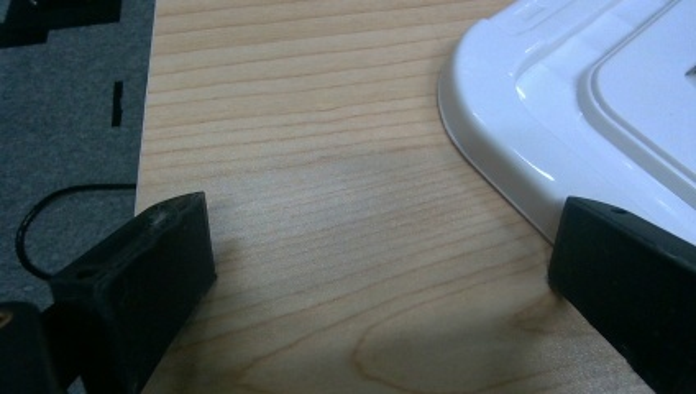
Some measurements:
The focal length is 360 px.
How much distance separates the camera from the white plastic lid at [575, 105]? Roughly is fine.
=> 11 centimeters
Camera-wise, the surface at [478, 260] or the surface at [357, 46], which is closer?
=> the surface at [478, 260]
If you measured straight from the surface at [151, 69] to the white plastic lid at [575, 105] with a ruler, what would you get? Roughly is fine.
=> 15 centimeters
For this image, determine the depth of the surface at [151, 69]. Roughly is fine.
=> 13 centimeters
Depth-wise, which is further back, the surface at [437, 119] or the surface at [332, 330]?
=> the surface at [437, 119]
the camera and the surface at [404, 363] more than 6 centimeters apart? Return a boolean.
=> true
